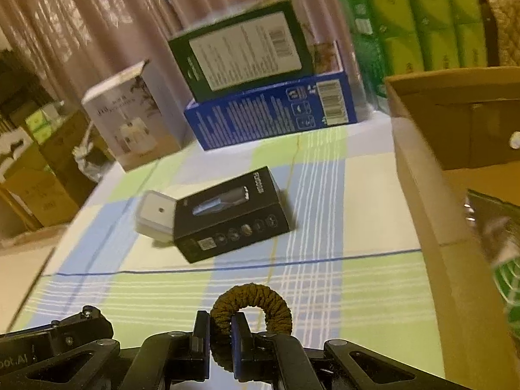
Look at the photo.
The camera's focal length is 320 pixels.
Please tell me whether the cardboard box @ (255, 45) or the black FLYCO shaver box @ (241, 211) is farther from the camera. cardboard box
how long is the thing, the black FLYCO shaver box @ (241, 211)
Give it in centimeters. 12.5
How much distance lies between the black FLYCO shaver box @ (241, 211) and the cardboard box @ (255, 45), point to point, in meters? 0.262
